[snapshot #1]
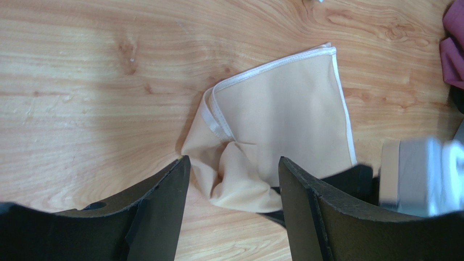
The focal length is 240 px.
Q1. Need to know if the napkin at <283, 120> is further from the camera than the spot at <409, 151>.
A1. Yes

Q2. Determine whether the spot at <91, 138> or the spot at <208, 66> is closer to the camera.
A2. The spot at <91, 138>

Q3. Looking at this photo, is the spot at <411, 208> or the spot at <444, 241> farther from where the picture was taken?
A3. The spot at <411, 208>

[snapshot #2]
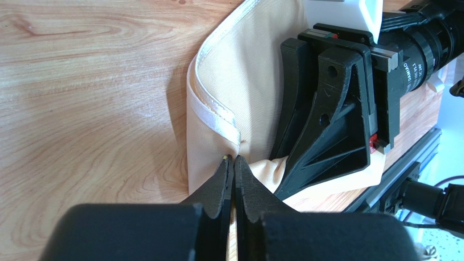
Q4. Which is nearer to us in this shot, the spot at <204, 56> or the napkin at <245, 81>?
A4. The spot at <204, 56>

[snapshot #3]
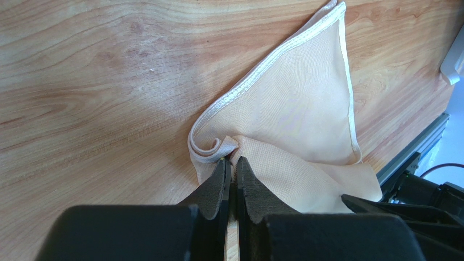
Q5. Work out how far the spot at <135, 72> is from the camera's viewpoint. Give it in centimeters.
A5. 11.1 cm

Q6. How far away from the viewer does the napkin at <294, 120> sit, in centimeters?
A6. 20.0 cm

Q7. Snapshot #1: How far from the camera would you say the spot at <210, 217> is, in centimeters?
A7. 24.4 cm

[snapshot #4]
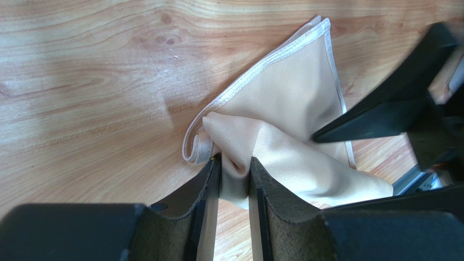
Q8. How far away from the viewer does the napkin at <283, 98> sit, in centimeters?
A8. 19.0 cm

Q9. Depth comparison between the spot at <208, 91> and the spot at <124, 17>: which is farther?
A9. The spot at <208, 91>

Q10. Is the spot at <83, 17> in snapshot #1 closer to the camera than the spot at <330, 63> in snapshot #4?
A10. Yes

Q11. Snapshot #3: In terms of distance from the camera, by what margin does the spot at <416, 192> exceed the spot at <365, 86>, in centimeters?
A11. 18.3 cm

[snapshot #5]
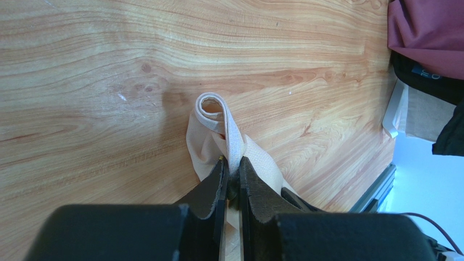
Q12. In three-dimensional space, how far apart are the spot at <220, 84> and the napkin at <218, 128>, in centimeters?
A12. 4.0 cm

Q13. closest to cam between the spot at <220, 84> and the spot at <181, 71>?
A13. The spot at <181, 71>

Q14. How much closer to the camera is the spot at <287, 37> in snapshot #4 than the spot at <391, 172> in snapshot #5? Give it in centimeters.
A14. 50.5 cm

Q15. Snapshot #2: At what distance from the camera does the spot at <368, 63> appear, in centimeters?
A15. 13.1 cm

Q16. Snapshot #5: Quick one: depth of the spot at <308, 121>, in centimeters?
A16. 27.0 cm

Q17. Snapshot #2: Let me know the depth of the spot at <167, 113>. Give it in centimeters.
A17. 14.4 cm

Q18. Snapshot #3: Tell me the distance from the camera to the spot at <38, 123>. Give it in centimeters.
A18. 9.5 cm

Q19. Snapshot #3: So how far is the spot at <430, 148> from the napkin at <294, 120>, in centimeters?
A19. 61.9 cm

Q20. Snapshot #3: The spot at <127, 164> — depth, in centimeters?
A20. 12.4 cm

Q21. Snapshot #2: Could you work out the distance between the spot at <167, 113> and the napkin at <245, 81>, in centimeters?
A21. 6.4 cm

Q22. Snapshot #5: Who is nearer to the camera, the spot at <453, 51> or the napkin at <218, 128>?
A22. The napkin at <218, 128>

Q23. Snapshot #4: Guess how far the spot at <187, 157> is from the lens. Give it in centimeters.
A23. 15.4 cm

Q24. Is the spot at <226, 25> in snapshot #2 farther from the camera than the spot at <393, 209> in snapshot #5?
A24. No

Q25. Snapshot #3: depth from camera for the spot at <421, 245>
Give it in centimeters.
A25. 15.6 cm

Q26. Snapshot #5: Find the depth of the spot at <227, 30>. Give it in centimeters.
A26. 16.2 cm

